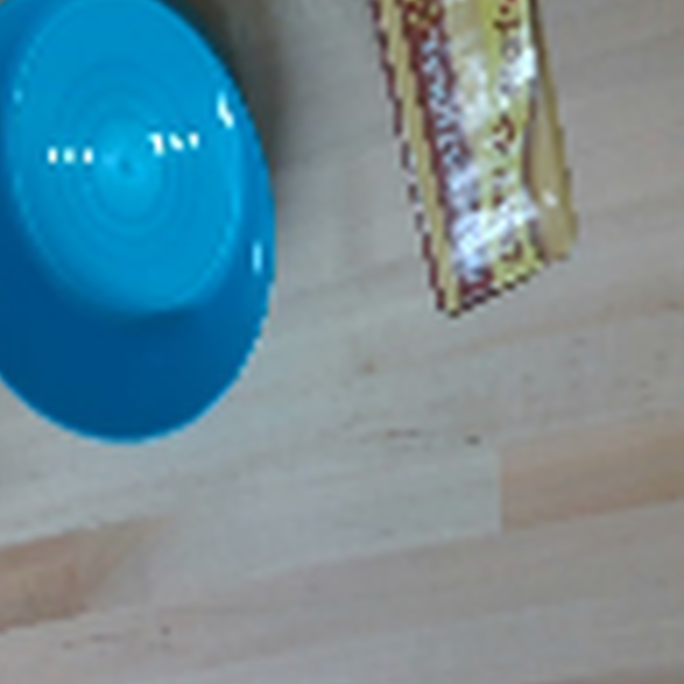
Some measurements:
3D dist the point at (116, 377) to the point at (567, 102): 7.3 inches
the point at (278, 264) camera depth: 13.4 inches
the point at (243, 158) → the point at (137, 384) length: 3.0 inches
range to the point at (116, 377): 13.1 inches
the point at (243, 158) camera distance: 12.6 inches
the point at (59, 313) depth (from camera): 13.2 inches
